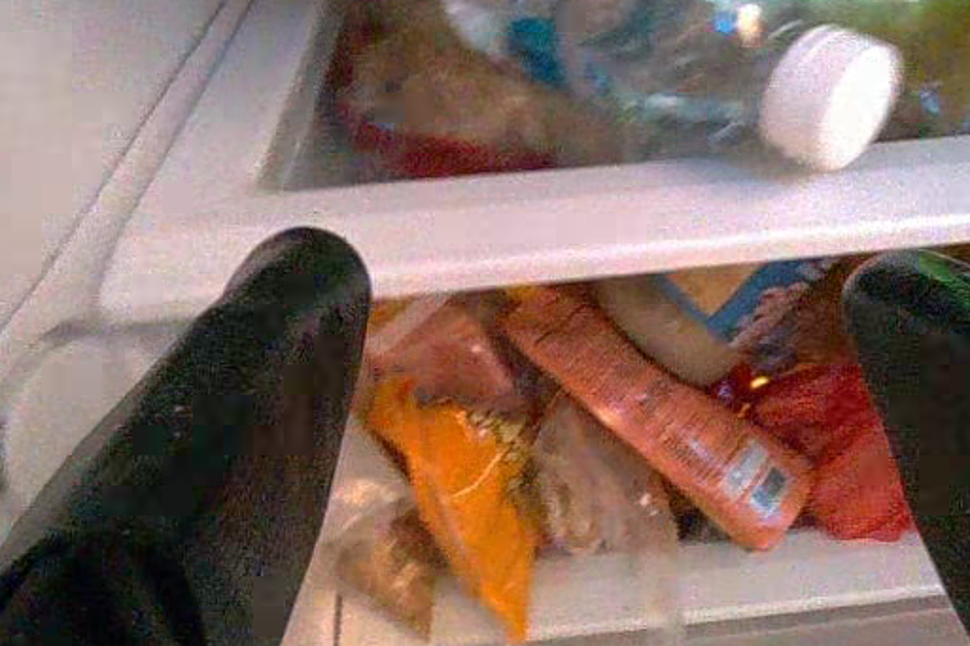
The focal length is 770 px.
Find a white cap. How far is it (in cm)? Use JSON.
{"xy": [834, 84], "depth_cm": 16.4}
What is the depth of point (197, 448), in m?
0.06
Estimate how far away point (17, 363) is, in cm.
13.8
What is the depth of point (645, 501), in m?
0.32
